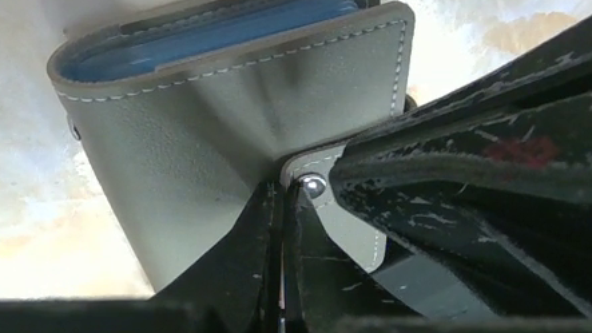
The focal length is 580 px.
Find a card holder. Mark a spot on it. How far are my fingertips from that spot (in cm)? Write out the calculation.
Where the fingertips would meet: pixel (280, 202), depth ≈ 14.9 cm
Card holder: pixel (253, 72), depth ≈ 12.0 cm
Ahead = object depth - fingertip depth = 12.0 - 14.9 = -2.9 cm
Right of the fingertips ≈ -0.6 cm
Down from the fingertips ≈ -3.1 cm
Distance = √(ahead² + right² + down²) = √((-2.9)² + (-0.6)² + (-3.1)²) = 4.3 cm
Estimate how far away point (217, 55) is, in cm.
11.7
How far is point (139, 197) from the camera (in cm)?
13.5
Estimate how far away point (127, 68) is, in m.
0.118
